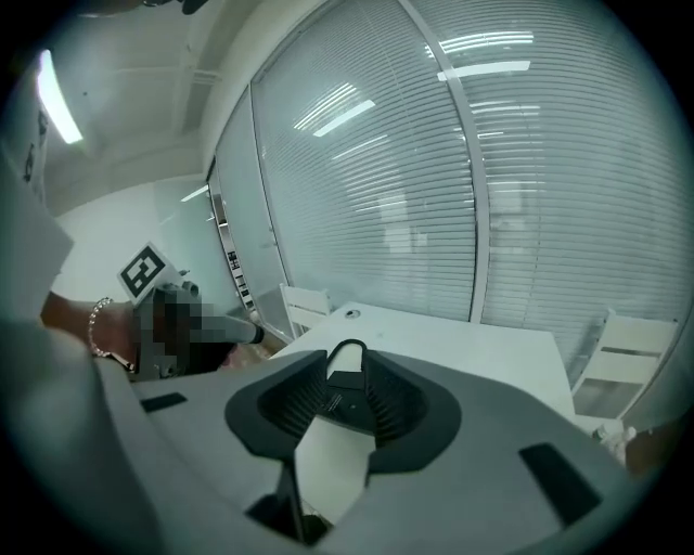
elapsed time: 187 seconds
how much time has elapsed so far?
187 seconds have elapsed so far.
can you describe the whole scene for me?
it's a fisheye view from a gripper in a bright indoor room, with a white table and white chairs in front of big glass panels with blinds. on the left there's someone's arm next to another device with a black and white square marker on it. ceiling lights are on and reflecting in the glass.
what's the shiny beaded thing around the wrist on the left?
a bracelet
What is the distance between the camera and the spot at (229,310) (inches)? Roughly is fine. Digits only.
97
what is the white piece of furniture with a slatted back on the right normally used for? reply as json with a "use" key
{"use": "sitting on"}
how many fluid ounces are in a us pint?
there are 16 us fluid ounces in a us pint.
In this picture, how far from the camera is the spot at (320,192) (inches)? Roughly is fine. Digits only.
27
What is the depth value of the spot at (345,408) (inches)? Roughly is fine. Digits only.
11
